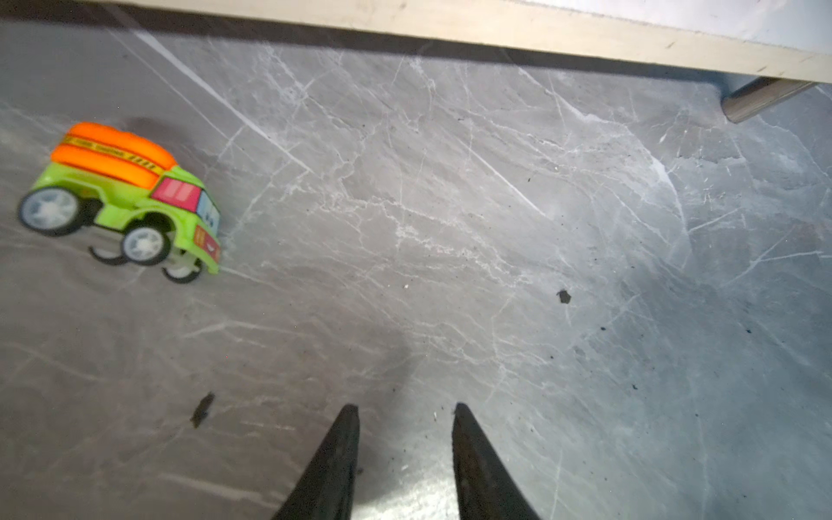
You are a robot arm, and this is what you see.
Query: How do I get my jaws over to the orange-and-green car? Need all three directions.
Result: 8.6 centimeters left, 6.7 centimeters up, 2.6 centimeters forward
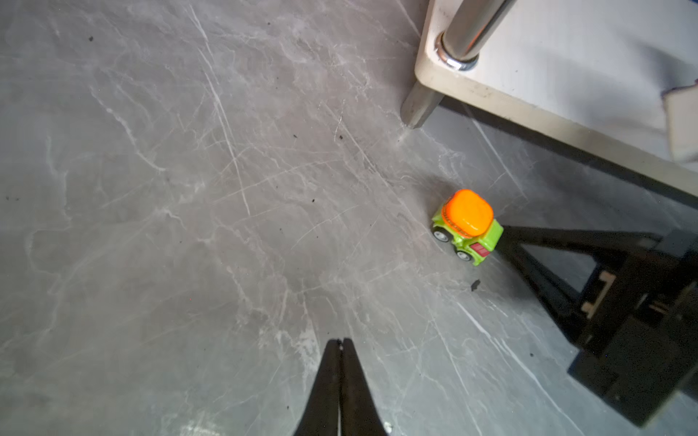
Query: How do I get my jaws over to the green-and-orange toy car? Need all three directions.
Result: 8.6 centimeters right, 0.7 centimeters up, 8.0 centimeters forward
